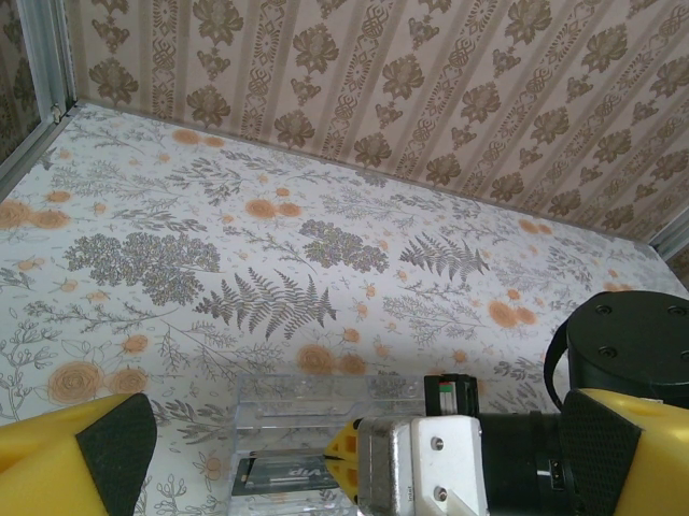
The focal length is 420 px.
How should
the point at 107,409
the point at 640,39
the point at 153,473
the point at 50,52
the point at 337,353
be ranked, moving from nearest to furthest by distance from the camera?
the point at 107,409 → the point at 153,473 → the point at 337,353 → the point at 50,52 → the point at 640,39

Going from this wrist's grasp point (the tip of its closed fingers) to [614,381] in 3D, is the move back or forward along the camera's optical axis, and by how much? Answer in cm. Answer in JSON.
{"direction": "forward", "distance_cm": 6.5}

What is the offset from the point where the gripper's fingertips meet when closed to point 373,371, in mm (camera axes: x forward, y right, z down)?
(362, 25, 88)

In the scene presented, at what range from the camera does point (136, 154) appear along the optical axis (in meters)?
0.572

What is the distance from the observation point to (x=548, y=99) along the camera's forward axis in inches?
27.24

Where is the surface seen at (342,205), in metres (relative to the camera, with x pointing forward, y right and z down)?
(0.642, -0.008, -0.081)

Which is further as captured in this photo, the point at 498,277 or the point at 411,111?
the point at 411,111

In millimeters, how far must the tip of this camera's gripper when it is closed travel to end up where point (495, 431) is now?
169

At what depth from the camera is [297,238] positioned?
56.1cm

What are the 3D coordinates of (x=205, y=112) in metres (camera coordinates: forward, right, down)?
(0.679, -0.233, -0.239)

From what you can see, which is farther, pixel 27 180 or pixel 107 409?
pixel 27 180

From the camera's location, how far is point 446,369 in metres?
0.489

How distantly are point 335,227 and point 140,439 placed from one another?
20.37 inches

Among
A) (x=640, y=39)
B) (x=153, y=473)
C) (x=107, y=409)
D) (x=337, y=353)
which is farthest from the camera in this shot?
(x=640, y=39)

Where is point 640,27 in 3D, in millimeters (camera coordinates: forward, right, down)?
(619, 435, -345)

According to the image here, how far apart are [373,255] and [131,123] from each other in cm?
40.8

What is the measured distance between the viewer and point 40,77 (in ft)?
1.915

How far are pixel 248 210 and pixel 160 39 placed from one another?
0.940ft

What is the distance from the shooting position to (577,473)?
8.9cm

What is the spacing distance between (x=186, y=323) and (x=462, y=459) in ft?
1.052

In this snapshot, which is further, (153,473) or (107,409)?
(153,473)

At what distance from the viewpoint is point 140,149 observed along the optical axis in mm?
582

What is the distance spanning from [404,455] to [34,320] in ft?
1.205

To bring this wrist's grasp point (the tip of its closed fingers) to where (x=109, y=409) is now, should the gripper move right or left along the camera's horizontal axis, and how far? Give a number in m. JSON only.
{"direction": "left", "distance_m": 0.048}

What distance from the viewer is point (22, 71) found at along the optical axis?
557 mm

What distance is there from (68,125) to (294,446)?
0.524 m

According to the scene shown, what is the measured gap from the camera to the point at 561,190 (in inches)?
32.71
